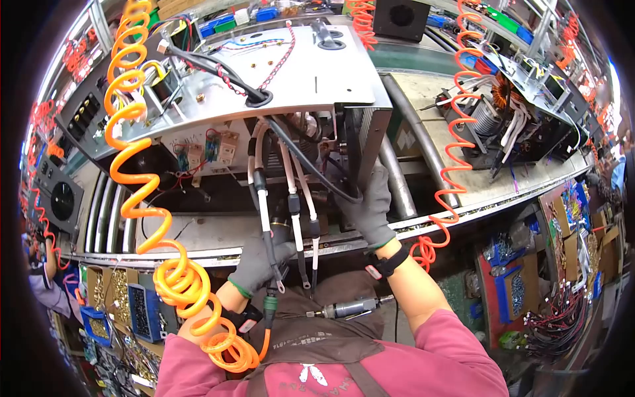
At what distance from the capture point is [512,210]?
0.820 m

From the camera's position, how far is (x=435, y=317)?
0.785 feet

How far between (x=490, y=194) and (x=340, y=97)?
0.560 meters

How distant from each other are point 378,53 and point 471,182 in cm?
68.5

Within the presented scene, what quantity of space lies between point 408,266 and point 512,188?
0.534 metres

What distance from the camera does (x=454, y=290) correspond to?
1.015m

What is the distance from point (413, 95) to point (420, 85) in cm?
9.0

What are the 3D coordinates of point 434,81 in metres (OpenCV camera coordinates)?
(0.452, -0.499, 0.680)

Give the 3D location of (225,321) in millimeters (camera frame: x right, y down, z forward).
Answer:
(-113, 134, 171)

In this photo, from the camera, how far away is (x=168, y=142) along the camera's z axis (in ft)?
0.929

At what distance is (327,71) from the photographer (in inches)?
7.90

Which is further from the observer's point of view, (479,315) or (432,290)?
(479,315)

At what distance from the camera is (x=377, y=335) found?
43.3cm

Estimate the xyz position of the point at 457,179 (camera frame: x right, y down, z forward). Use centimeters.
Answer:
(36.4, -5.4, 49.3)

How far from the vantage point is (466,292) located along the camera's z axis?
3.148 feet

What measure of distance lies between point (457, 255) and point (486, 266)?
0.249m

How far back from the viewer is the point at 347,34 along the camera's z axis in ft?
0.853

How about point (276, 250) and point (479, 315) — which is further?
point (479, 315)

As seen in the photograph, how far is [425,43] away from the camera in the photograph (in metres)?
0.878

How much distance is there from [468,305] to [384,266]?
1.160 metres
